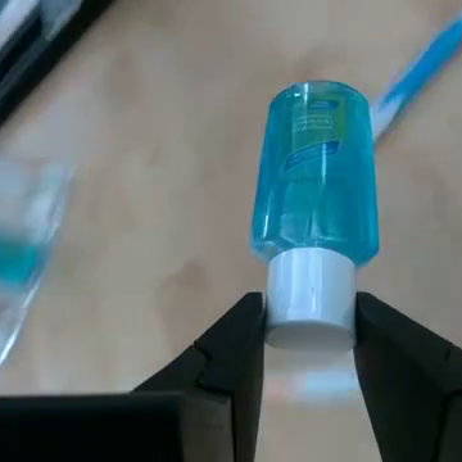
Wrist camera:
measured depth of the white cap near <312, 273> = 0.096m
grip width for the white cap near <312, 273> = 0.020m
